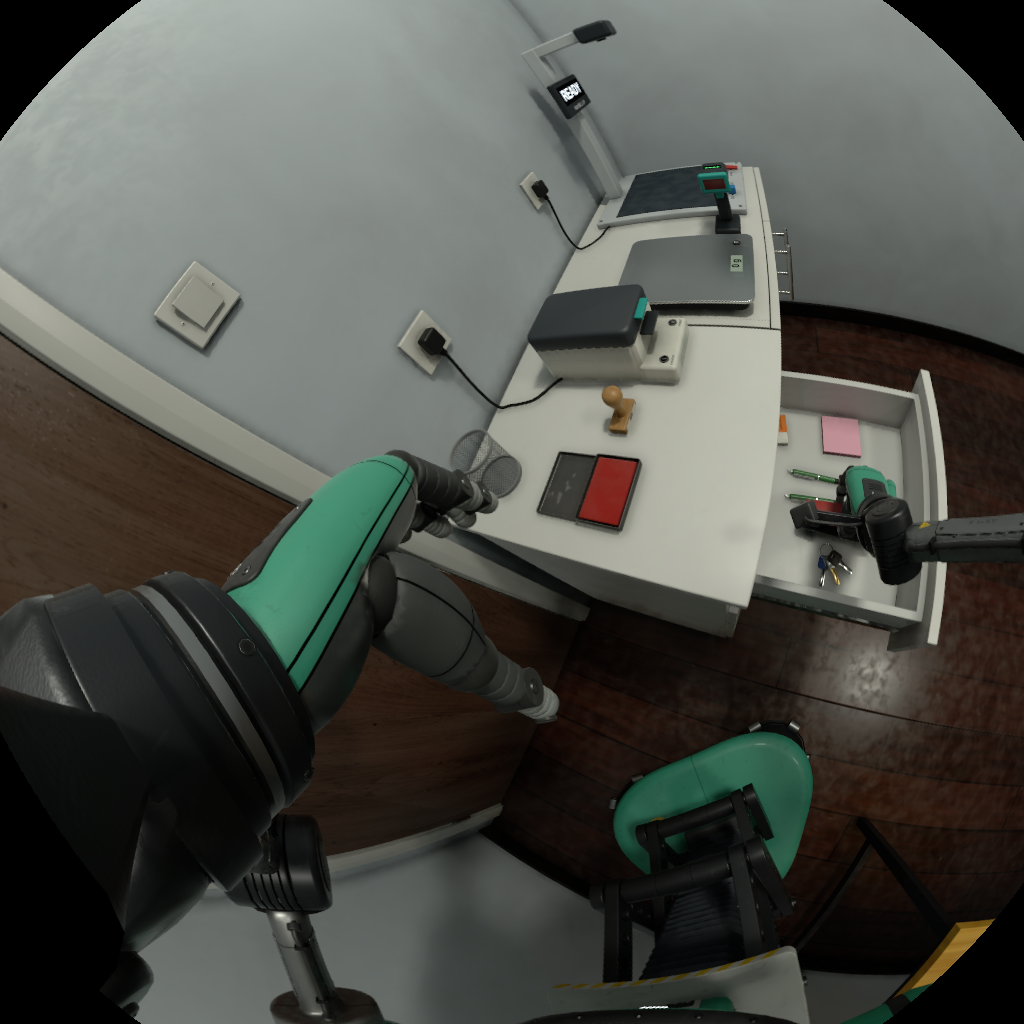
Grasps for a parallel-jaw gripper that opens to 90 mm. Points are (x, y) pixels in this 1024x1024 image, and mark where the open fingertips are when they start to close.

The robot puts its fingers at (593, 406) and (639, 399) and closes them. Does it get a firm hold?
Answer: Yes

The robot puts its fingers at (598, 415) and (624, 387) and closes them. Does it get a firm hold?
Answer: Yes

